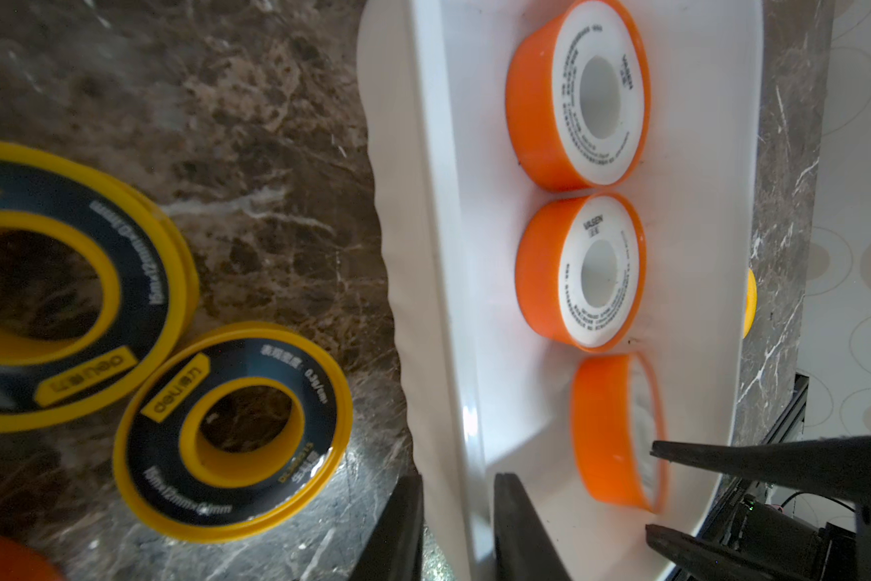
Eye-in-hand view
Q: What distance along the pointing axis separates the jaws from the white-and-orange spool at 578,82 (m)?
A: The white-and-orange spool at 578,82: 0.098 metres.
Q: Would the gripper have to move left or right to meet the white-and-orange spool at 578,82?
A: That's right.
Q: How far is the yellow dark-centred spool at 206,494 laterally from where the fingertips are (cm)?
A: I'd say 6.7 centimetres left.
